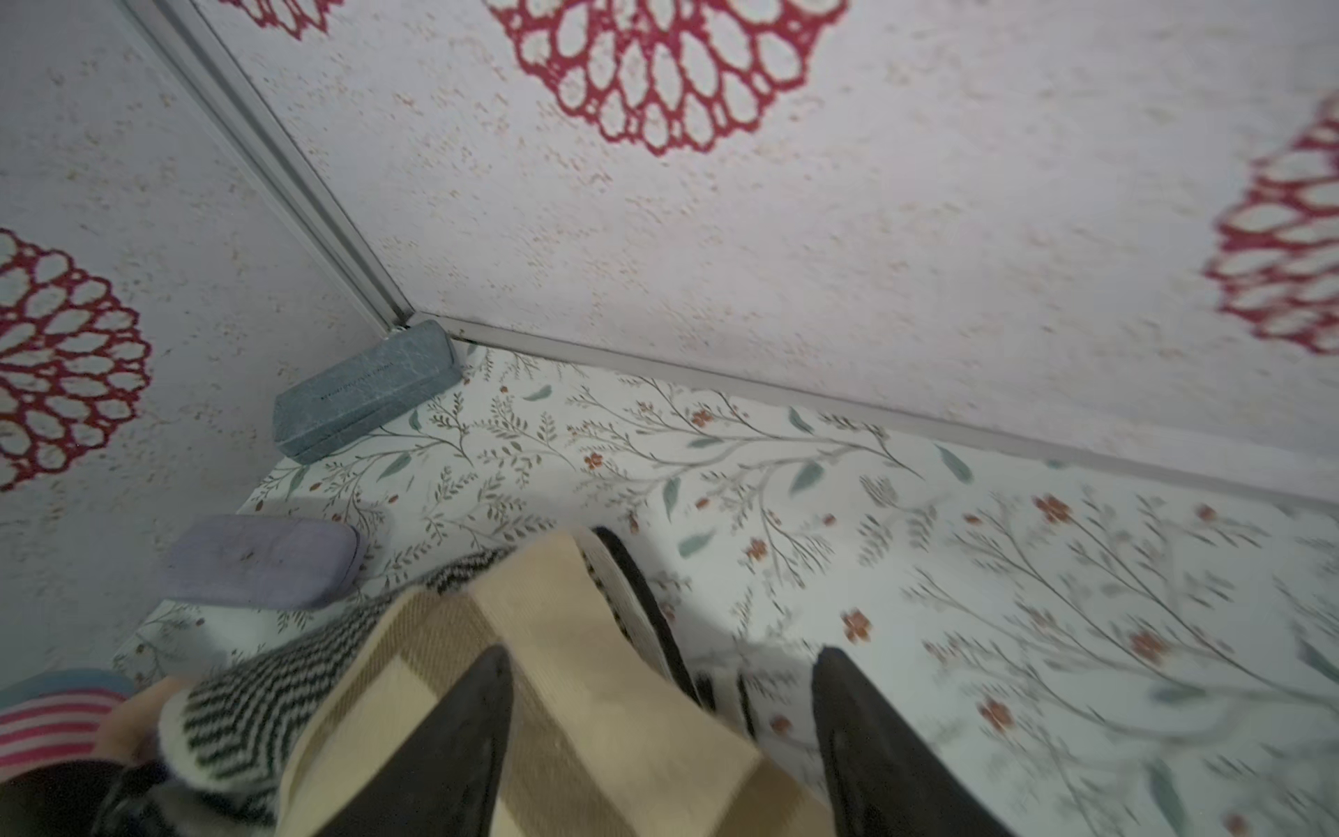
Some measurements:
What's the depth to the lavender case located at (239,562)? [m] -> 0.340 meters
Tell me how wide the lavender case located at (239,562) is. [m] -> 0.063 meters
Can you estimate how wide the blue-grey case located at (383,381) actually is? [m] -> 0.069 meters
